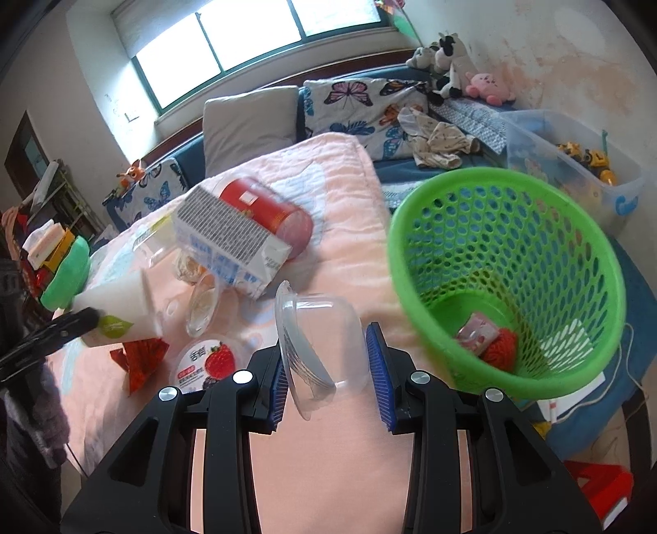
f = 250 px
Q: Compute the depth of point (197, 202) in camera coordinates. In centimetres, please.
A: 19 centimetres.
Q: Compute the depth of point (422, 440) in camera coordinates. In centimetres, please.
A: 5 centimetres.
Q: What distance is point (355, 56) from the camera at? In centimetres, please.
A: 138 centimetres.
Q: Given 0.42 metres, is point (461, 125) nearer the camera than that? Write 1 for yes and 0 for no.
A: 0
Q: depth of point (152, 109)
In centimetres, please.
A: 146 centimetres.
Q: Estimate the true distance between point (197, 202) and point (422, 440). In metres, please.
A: 0.22 metres.
